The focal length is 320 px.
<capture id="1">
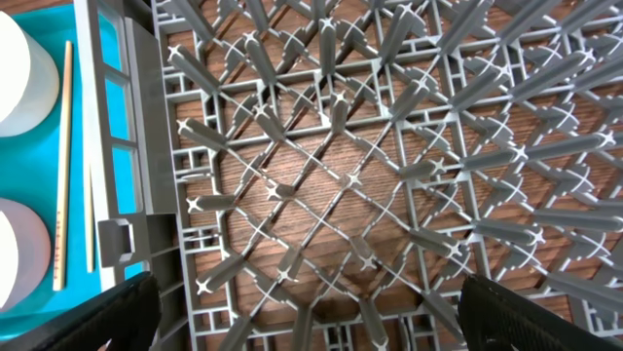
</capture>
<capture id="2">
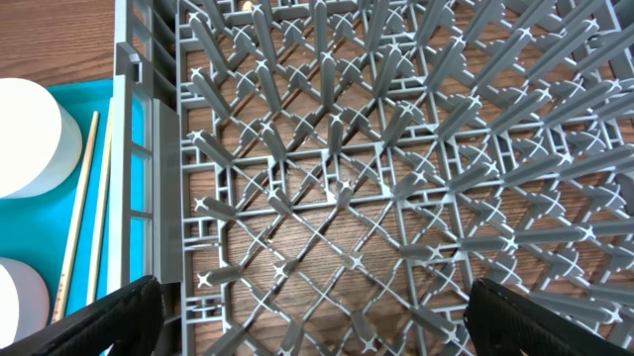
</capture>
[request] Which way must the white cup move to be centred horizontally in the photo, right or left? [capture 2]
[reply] Right.
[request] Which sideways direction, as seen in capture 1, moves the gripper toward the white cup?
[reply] Left.
